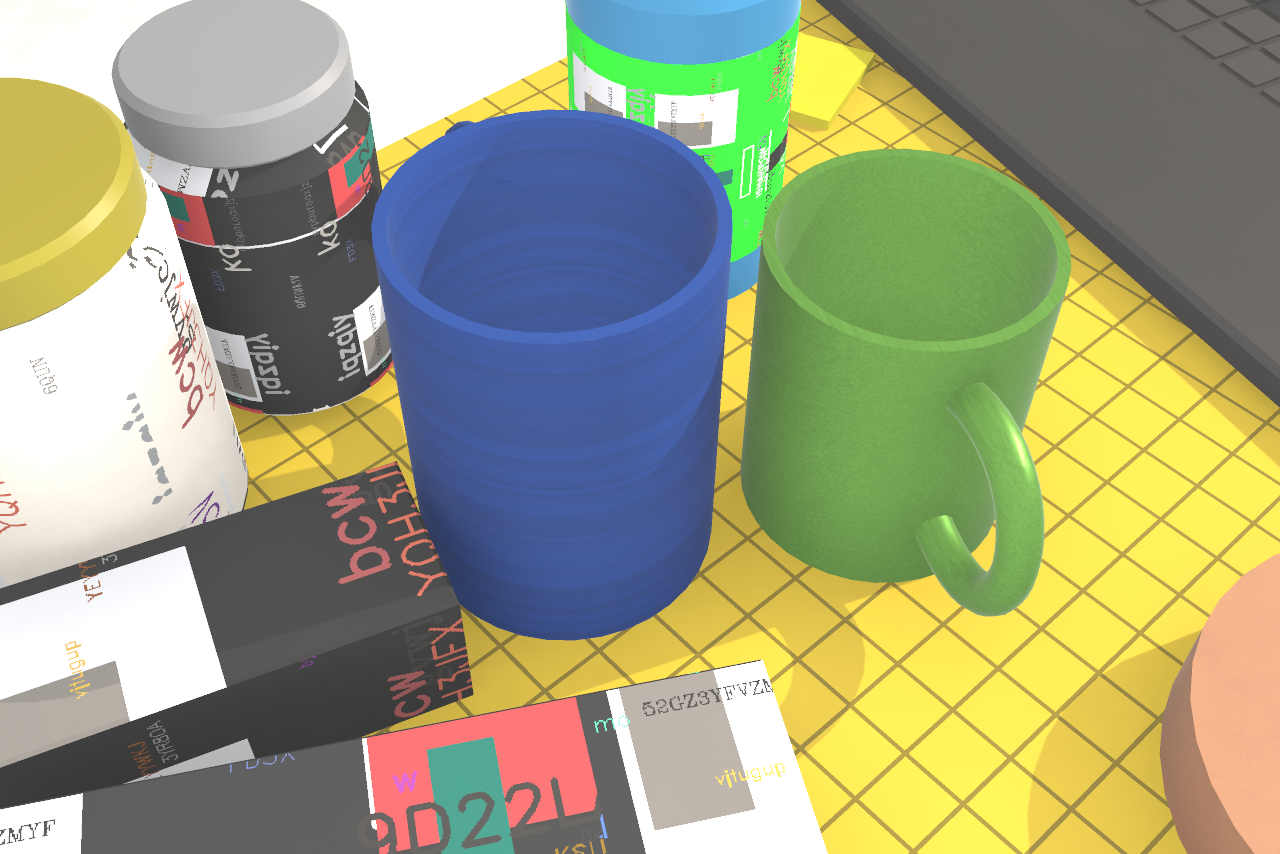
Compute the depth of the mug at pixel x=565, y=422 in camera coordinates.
The distance from the camera to the mug at pixel x=565, y=422 comes out to 11.4 in.
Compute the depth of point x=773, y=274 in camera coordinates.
The distance from the camera to point x=773, y=274 comes out to 12.3 in.
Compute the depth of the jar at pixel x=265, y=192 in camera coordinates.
The distance from the camera to the jar at pixel x=265, y=192 comes out to 13.1 in.
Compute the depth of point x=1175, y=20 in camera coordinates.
The distance from the camera to point x=1175, y=20 comes out to 20.0 in.
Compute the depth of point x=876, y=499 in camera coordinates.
The distance from the camera to point x=876, y=499 comes out to 13.2 in.
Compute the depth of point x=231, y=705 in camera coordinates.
The distance from the camera to point x=231, y=705 comes out to 11.8 in.
